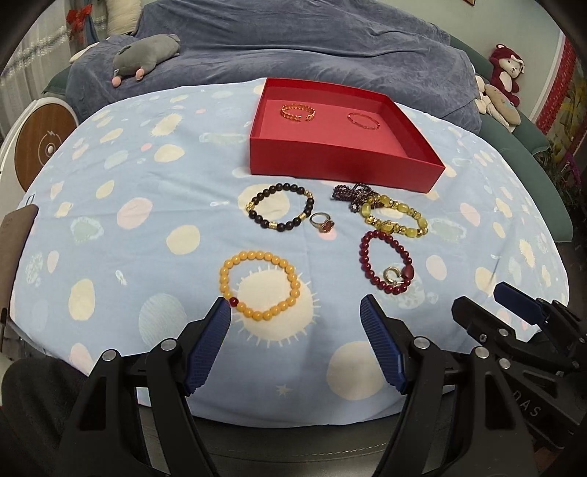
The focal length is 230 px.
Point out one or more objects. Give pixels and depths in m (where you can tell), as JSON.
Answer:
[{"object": "orange bracelet", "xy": [259, 284]}, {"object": "blue-covered sofa", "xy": [312, 40]}, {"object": "dark beaded bracelet", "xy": [281, 211]}, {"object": "light blue spotted cloth", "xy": [128, 239], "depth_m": 0.186}, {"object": "grey plush toy", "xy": [145, 55]}, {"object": "yellow-green bracelet", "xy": [394, 218]}]

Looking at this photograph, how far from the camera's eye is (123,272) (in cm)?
16.6

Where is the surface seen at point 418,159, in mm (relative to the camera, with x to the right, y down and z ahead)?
(186, -118, 285)

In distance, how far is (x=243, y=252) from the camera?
0.19 metres

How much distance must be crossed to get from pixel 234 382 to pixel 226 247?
0.12 m

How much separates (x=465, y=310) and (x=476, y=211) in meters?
0.26

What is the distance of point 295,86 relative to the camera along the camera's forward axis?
0.35 metres

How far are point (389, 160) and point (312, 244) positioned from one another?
5.19 inches

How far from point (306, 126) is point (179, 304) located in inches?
11.97

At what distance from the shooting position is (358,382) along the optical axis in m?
0.14

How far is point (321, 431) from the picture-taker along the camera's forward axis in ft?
0.39

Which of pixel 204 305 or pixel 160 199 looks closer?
pixel 204 305

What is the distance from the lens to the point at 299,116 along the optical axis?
32.7 centimetres

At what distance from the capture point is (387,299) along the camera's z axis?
0.18m

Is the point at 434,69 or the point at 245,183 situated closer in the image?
the point at 245,183

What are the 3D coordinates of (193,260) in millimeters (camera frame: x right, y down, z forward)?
(-88, 19, 184)

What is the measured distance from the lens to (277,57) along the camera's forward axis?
2.473 ft
